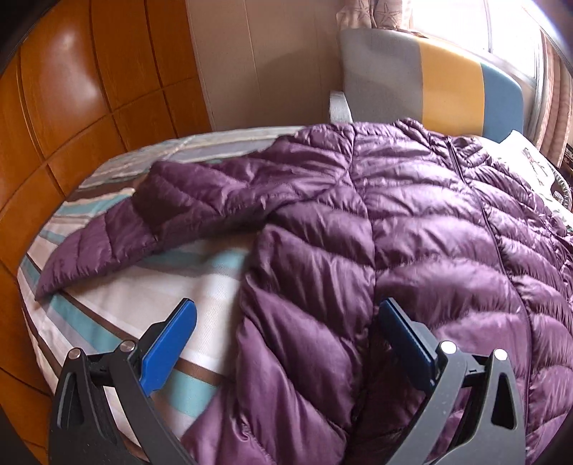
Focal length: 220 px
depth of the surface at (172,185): 197 millimetres
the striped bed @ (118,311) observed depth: 147 millimetres
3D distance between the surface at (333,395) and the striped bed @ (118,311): 185 millimetres
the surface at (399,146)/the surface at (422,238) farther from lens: the surface at (399,146)
